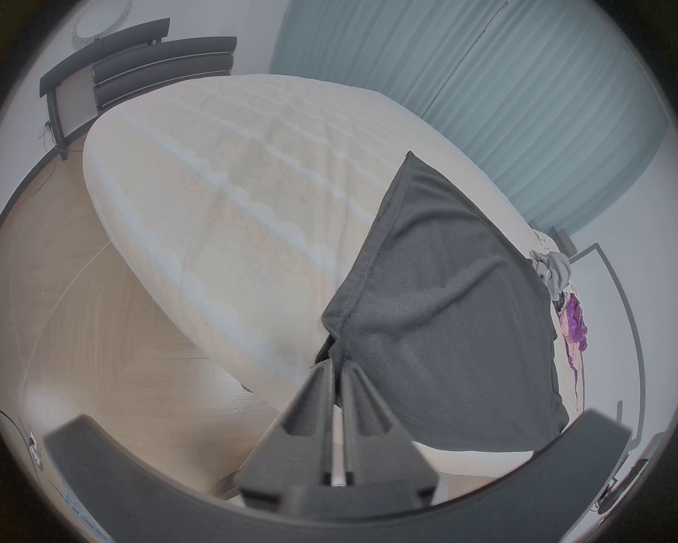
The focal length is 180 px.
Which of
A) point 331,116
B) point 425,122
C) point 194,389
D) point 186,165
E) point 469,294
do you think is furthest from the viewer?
point 425,122

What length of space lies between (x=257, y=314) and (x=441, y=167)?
534 mm

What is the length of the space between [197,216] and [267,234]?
2.24 inches

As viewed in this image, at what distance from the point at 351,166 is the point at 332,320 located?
19.8 centimetres

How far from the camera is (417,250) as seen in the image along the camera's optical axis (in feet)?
0.575

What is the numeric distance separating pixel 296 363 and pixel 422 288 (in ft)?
0.385

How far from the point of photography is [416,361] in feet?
0.388

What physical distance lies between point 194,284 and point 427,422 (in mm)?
188

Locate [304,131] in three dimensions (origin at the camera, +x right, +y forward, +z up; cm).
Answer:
(-4.7, 22.2, 20.0)

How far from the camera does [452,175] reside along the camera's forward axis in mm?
412

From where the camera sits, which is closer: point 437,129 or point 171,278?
point 171,278

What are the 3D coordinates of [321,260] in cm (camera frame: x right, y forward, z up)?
(-1.3, 13.9, 0.9)

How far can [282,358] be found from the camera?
104 mm

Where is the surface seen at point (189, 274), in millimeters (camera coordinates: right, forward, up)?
(-98, 102, -2)

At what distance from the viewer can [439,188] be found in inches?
11.55

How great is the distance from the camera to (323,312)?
0.400 ft

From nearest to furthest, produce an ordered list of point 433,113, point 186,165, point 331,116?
point 186,165
point 331,116
point 433,113

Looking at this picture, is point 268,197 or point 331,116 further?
point 331,116

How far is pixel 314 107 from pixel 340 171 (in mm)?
233

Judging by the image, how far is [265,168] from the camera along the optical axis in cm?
16.0

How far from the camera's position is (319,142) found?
0.721 ft

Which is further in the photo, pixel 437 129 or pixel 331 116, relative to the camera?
pixel 437 129

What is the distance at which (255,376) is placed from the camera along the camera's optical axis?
105 mm
